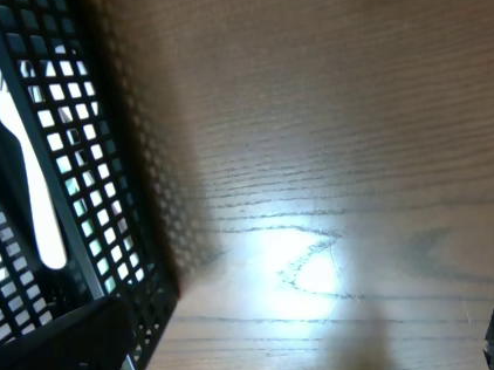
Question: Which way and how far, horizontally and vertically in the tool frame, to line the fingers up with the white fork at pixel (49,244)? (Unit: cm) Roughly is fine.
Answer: 20 centimetres left, then 9 centimetres down

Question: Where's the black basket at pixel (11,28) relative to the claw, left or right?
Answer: left

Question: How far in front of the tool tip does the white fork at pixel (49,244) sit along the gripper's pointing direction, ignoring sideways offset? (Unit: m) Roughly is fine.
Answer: 0.17 metres

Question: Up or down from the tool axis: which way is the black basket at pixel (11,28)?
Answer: up

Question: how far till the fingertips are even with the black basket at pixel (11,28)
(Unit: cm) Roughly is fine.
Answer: 12 centimetres

